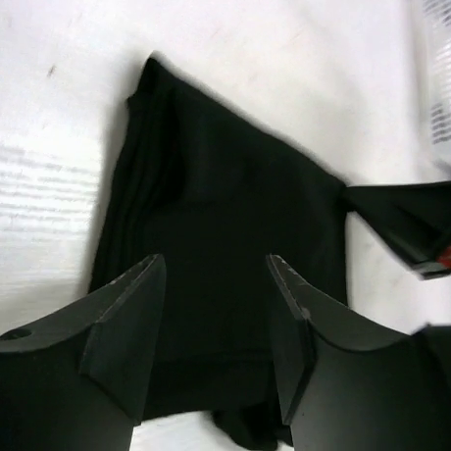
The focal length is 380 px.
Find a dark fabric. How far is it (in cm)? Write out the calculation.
Pixel: (215, 195)
Endpoints: (193, 409), (252, 125)
Size in the image = √((252 - 193)² + (409 - 125)²) = 290 px
Real size ≈ 16.0 cm
Distance from the camera = focal length × real size / size in the image = 380 × 16.0 / 290 = 21.0 cm
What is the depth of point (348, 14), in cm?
40.4
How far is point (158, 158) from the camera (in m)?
0.195
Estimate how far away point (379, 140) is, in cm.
44.2
